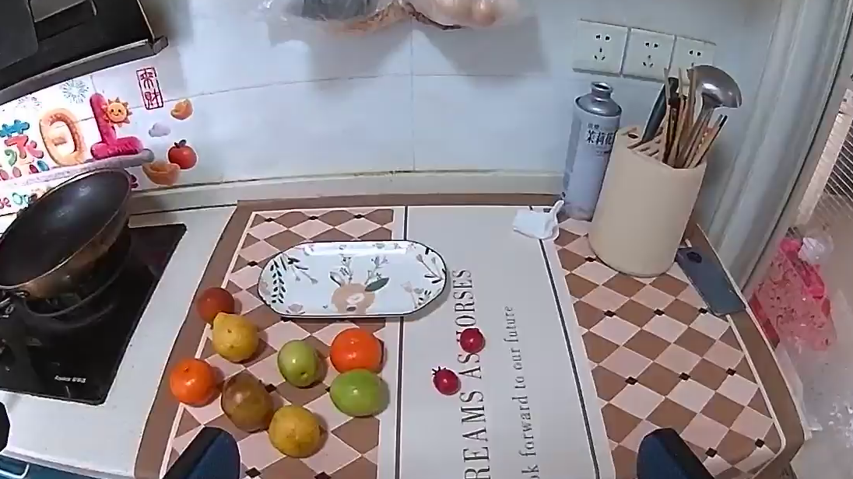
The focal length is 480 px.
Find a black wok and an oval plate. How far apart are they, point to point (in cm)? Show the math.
Black wok: at (49, 248), depth ≈ 66.1 cm
Oval plate: at (360, 276), depth ≈ 70.7 cm
Gap in the image plane ≈ 59.5 cm
Depth gap = 70.7 - 66.1 = 4.6 cm
Total distance = √(gap in the image plane² + depth gap²) = √(59.5² + 4.6²) = 59.7 cm
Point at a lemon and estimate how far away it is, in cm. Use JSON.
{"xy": [295, 431], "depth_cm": 48.7}
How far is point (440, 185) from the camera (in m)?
0.86
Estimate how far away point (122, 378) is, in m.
0.57
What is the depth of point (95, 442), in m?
0.50
